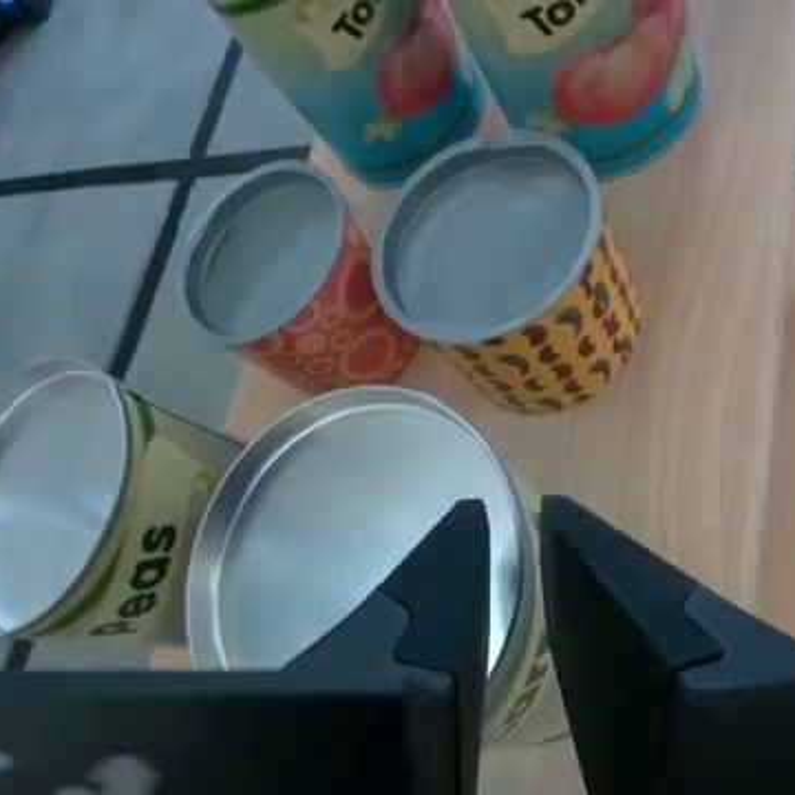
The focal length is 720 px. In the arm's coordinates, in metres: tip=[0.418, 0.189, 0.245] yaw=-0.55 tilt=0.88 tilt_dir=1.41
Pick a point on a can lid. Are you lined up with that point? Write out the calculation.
Can lid: at (356, 528)
Where the gripper would land if lowered straight down: (704, 669)
Gap right in the image ≈ -0.035 m
Gap up in the image ≈ 0.007 m
Image right, in the arm's axes = (cos(yaw), sin(yaw)) = (cos(-0.55), sin(-0.55)) = (0.853, -0.523)
Image up, in the arm's axes = (-sin(yaw), cos(yaw)) = (0.523, 0.853)
Move = gap right * image right + gap up * image up = -0.035 * (0.853, -0.523) + 0.007 * (0.523, 0.853) = (-0.026, 0.024) m
Goal = tip + move = (0.418, 0.189) + (-0.026, 0.024) = (0.392, 0.213) m
Distance to move = sqrt((-0.026)^2 + 0.024^2) = 0.035 m
Lined up (within 0.02 m)? 0.035 >= 0.02, so no
